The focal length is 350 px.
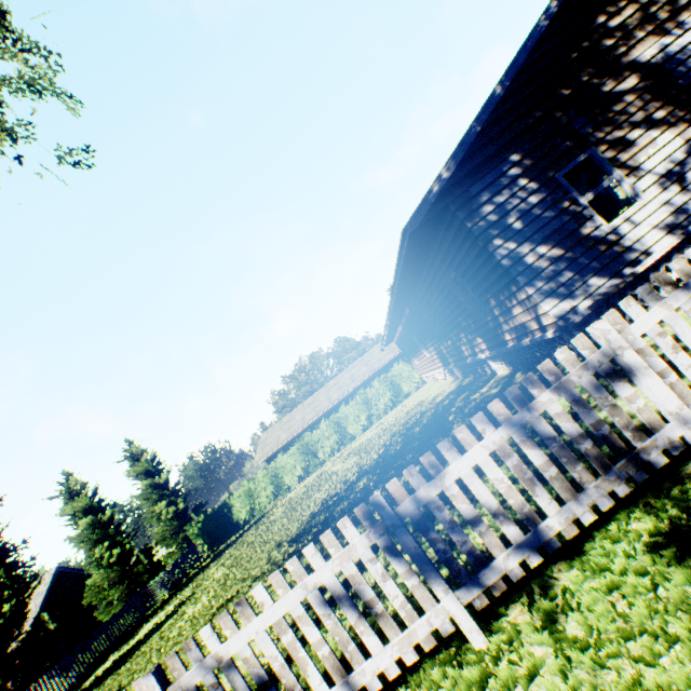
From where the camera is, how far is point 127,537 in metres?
23.6

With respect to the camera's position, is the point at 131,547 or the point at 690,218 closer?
the point at 690,218

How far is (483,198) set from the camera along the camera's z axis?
24.1 ft

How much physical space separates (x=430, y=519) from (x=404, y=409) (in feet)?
55.7

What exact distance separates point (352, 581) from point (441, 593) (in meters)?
0.74

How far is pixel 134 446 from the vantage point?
1228 inches

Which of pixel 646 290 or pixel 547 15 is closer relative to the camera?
pixel 646 290

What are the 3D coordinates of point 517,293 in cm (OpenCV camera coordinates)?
(368, -112, 738)

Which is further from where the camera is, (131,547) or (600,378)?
(131,547)

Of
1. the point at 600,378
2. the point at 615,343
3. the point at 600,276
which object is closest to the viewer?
the point at 615,343

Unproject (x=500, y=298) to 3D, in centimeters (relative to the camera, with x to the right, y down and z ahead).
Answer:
(366, -111, 817)

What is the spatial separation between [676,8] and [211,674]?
14.1 m

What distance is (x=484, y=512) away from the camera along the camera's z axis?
4.59 metres

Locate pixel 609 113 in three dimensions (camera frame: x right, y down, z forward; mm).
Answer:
(5647, -4954, 7391)

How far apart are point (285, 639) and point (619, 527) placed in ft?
9.84

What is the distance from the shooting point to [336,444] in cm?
2806

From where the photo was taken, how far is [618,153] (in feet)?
23.8

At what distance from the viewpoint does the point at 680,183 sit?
23.2 ft

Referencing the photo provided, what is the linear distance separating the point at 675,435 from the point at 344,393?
28059mm

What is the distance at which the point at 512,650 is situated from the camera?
2.62 meters

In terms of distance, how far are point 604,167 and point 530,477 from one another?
7650 mm

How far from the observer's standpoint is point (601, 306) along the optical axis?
6969 mm

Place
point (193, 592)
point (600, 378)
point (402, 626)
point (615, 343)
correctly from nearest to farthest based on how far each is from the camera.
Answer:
1. point (615, 343)
2. point (402, 626)
3. point (600, 378)
4. point (193, 592)
